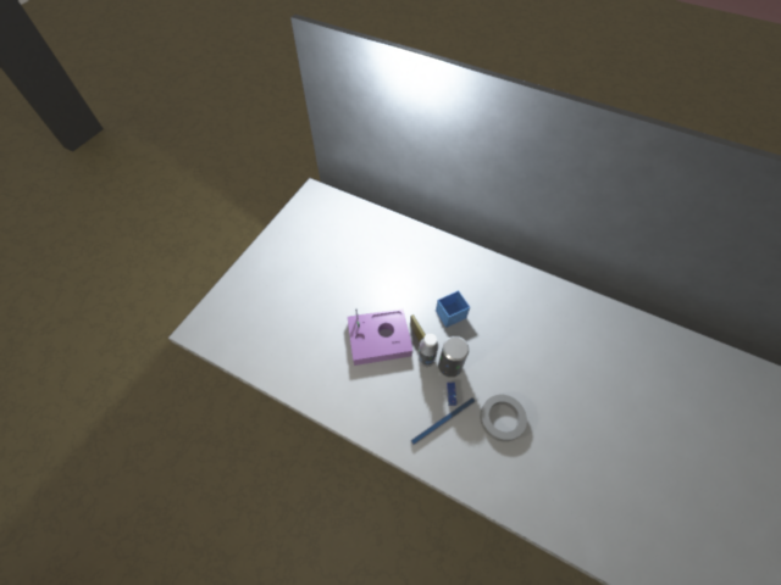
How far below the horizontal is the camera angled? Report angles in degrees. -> about 58°
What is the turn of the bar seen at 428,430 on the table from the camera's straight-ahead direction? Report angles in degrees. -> about 56°
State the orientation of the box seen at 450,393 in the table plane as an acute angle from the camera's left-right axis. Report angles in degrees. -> about 90°
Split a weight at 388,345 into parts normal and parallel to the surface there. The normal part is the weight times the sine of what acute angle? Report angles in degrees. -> about 89°
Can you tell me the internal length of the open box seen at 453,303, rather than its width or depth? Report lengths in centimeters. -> about 6.7 cm
